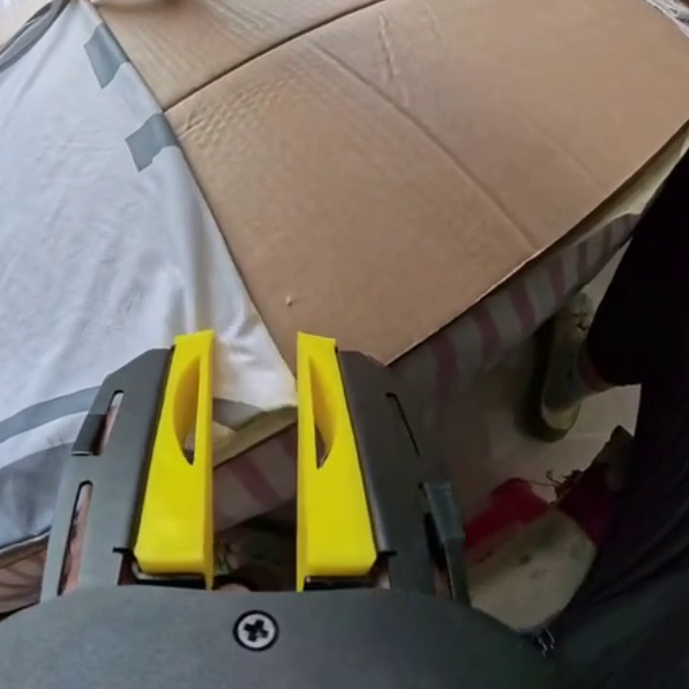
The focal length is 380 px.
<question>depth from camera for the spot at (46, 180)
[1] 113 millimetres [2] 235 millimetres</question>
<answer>2</answer>
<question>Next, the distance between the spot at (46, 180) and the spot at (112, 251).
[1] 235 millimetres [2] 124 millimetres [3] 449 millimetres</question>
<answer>2</answer>
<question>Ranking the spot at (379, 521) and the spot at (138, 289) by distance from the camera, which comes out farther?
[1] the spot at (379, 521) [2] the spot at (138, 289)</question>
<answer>2</answer>
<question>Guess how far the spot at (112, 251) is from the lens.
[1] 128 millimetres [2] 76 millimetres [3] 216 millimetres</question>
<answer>3</answer>
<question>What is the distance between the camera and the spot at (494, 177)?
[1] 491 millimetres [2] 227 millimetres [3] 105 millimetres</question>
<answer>2</answer>
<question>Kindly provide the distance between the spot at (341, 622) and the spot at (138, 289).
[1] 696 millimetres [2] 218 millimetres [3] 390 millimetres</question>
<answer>2</answer>
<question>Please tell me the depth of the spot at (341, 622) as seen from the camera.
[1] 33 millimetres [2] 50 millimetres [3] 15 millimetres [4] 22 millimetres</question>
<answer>2</answer>
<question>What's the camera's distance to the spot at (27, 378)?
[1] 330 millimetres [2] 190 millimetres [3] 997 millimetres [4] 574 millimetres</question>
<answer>2</answer>
